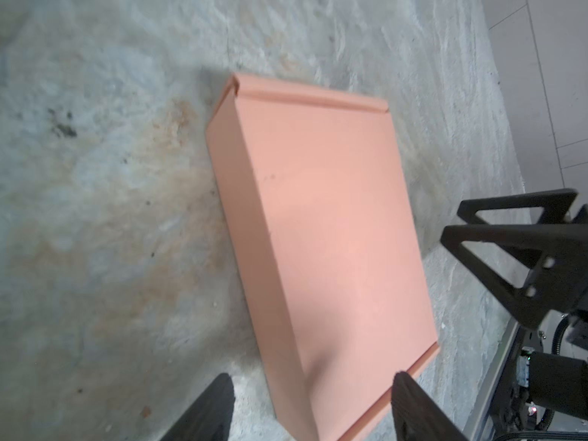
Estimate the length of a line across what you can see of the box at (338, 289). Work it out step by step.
Real size ≈ 15.4 cm
Edge pixels: (287, 82), (372, 427)
Size in pixels = √((372 - 287)² + (427 - 82)²) = 355 px
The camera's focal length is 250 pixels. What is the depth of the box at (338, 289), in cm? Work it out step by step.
Depth = focal length · real size / size in pixels = 250 · 15.4 / 355 = 10.8 cm
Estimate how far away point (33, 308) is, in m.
0.09
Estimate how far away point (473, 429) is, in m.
0.27
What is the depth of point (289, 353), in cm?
10.9
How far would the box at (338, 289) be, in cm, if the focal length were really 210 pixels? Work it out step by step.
Depth = focal length · real size / size in pixels = 210 · 15.4 / 355 = 9.1 cm
